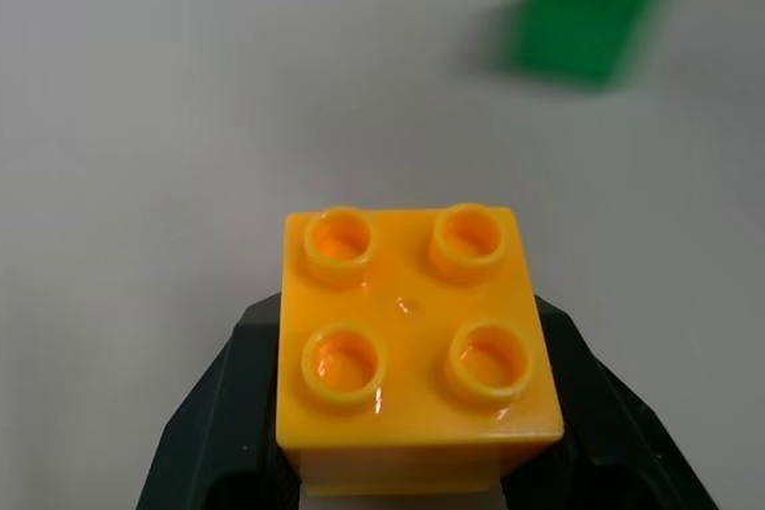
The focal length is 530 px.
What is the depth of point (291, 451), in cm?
6.3
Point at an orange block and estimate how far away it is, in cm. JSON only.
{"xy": [415, 378], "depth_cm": 6.5}
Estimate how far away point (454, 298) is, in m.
0.071
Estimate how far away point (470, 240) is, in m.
0.075
